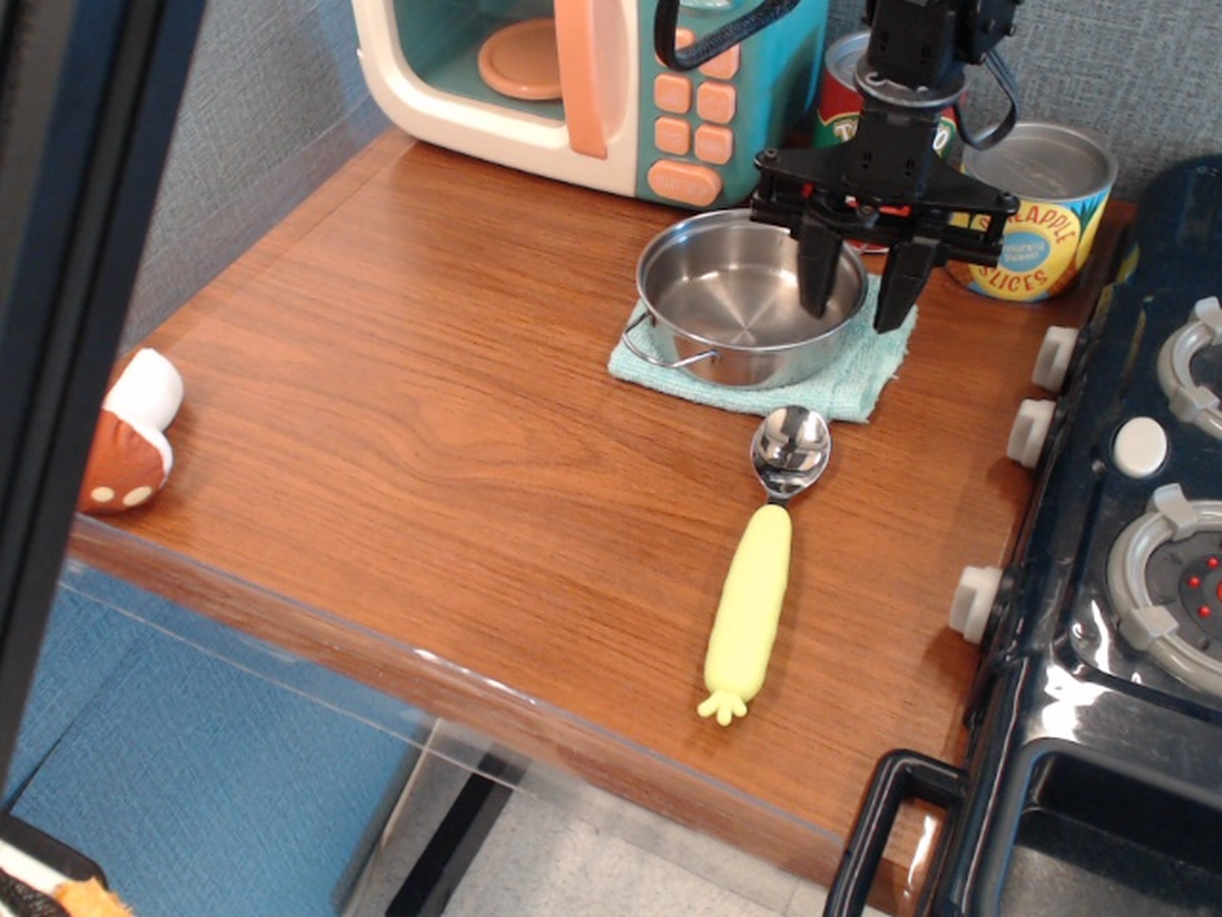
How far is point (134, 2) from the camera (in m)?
0.147
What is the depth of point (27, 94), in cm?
14.4
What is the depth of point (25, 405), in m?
0.158
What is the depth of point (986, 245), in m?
0.460
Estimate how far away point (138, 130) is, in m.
0.155
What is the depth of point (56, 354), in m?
0.159
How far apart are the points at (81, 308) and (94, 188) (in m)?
0.017
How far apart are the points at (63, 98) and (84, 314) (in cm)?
3.0
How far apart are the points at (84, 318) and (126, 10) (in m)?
0.041
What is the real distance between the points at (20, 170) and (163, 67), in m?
0.023
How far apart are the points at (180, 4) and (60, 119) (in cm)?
2.2
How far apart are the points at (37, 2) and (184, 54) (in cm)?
1.9
